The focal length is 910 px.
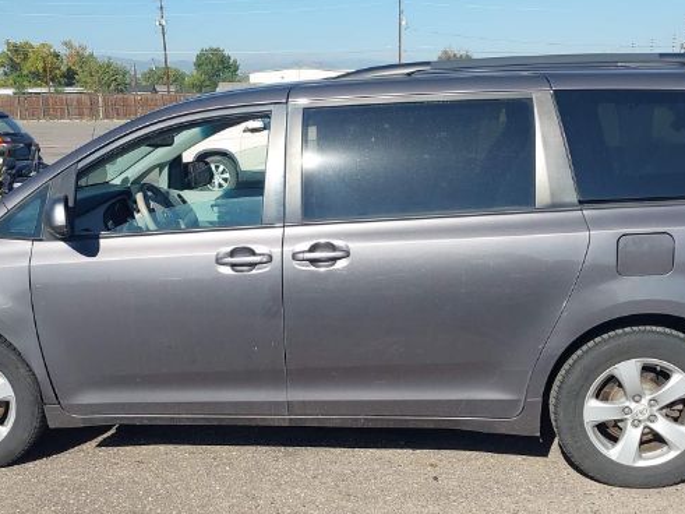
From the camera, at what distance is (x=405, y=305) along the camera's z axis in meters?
4.16

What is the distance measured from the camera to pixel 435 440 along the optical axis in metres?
4.89

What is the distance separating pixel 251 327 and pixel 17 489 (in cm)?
141

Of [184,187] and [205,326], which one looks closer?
[205,326]

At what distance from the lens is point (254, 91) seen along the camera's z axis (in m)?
4.53

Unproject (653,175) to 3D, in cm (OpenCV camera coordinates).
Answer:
(142, -37, 423)

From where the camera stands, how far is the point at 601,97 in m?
4.34

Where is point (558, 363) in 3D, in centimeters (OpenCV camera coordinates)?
(102, 50, 431)

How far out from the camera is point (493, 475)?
4459 millimetres

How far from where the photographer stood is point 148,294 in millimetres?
4251

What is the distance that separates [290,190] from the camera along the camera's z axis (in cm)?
426

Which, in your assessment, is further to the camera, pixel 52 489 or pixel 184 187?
pixel 184 187

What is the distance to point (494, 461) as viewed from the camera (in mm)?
4630

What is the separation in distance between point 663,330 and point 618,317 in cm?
22

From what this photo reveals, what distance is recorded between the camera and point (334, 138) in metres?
4.32

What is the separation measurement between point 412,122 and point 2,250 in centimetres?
206

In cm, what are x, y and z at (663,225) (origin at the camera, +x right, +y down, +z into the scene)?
(142, -14, 410)

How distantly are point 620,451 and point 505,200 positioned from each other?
128 centimetres

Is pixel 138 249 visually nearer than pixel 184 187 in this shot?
Yes

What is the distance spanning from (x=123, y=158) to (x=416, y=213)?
1.59 meters

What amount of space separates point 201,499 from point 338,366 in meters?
0.89
